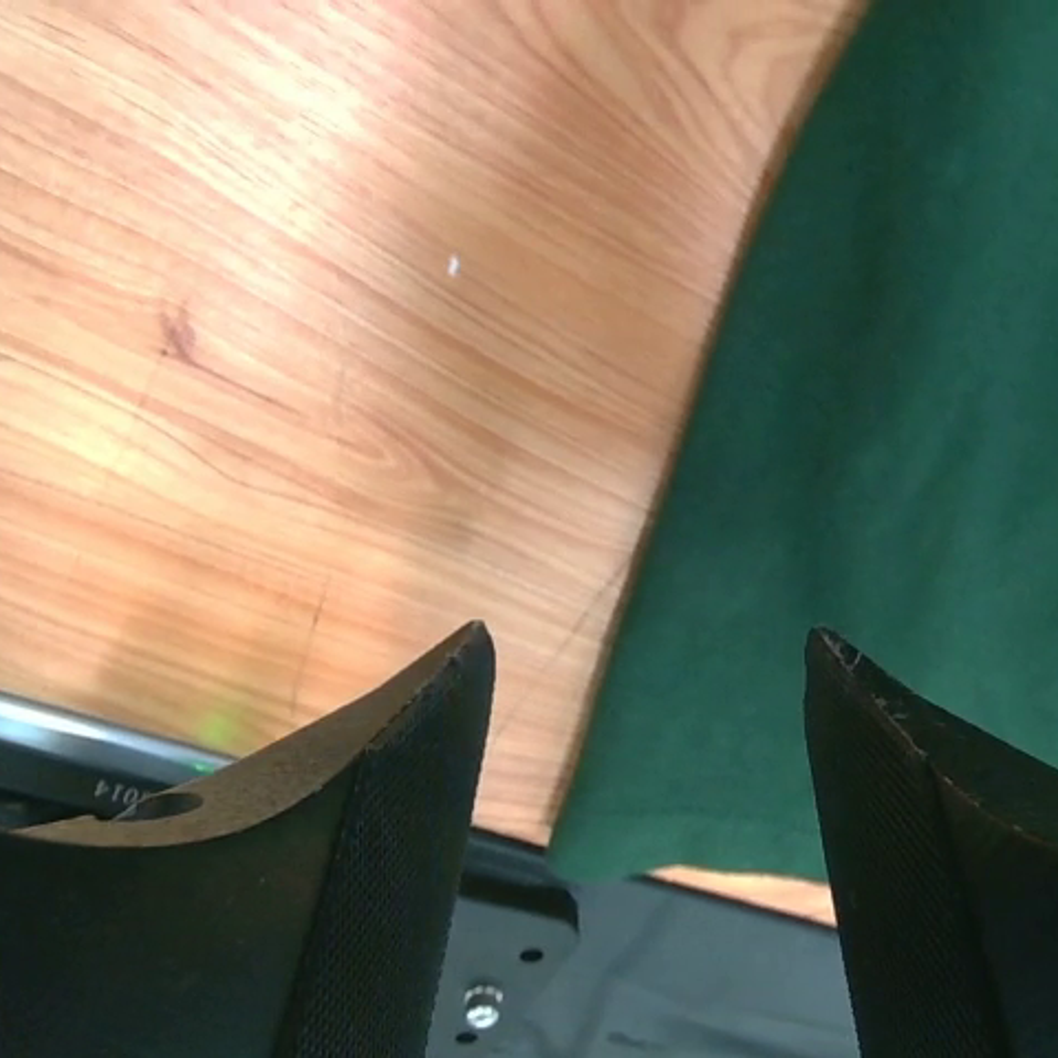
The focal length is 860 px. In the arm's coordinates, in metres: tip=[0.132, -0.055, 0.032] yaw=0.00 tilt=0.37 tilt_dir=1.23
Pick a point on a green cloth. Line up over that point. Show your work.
Green cloth: at (1017, 430)
Where the gripper would land: (629, 569)
Gap right in the image ~ 0.076 m
Gap up in the image ~ 0.027 m
Image right, in the arm's axes = (cos(yaw), sin(yaw)) = (cos(0.00), sin(0.00)) = (1.000, 0.000)
Image up, in the arm's axes = (-sin(yaw), cos(yaw)) = (0.000, 1.000)
Move = gap right * image right + gap up * image up = 0.076 * (1.000, 0.000) + 0.027 * (0.000, 1.000) = (0.076, 0.027) m
Goal = tip + move = (0.132, -0.055) + (0.076, 0.027) = (0.208, -0.028) m
Length of the move = sqrt(0.076**2 + 0.027**2) = 0.081 m
Lined up already (within 0.02 m)? 0.081 >= 0.02, so no
